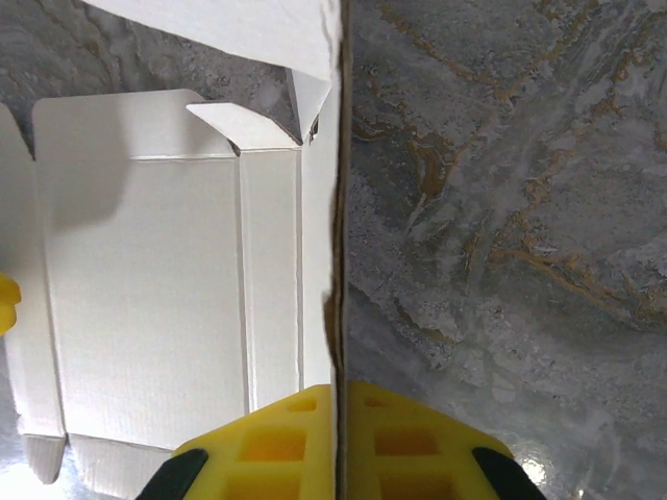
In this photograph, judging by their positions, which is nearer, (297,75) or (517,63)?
(517,63)

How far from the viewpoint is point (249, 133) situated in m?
0.212

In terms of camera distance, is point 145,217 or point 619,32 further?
point 145,217

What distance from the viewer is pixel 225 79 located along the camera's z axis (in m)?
0.219

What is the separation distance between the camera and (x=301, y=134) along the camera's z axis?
211mm

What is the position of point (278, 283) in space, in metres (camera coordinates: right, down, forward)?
(-0.031, 0.019, 0.226)

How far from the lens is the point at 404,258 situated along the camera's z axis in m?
0.212

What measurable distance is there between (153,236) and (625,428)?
27.3cm

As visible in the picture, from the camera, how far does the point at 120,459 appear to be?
27.5cm

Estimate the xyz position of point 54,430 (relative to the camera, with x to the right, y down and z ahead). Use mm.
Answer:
(-199, 128, 286)

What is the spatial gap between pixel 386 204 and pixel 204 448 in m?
0.162

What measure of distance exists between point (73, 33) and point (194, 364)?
0.208m

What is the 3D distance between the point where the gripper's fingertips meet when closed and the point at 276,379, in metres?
0.152

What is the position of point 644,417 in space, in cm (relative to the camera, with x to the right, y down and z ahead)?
(15.1, 8.1, 19.7)

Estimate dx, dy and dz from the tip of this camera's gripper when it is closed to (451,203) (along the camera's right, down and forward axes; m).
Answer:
(0.057, -0.059, 0.109)

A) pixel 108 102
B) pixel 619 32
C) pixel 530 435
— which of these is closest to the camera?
pixel 619 32

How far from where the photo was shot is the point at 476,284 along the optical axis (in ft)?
0.674

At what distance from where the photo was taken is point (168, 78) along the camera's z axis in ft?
0.744

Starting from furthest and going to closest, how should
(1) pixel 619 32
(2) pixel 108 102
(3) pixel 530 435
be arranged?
1. (2) pixel 108 102
2. (3) pixel 530 435
3. (1) pixel 619 32

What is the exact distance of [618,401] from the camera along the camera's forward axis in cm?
19.8

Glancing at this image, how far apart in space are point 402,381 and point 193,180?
0.531 feet

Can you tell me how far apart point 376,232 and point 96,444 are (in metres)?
0.244

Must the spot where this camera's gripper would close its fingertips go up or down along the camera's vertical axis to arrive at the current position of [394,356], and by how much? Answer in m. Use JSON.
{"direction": "down", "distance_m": 0.023}

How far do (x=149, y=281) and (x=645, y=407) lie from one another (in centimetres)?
27.5

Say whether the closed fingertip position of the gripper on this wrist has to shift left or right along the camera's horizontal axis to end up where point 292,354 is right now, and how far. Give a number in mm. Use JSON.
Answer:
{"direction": "left", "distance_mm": 25}

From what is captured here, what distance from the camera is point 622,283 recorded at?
19.0 cm

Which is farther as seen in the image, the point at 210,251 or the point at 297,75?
the point at 210,251
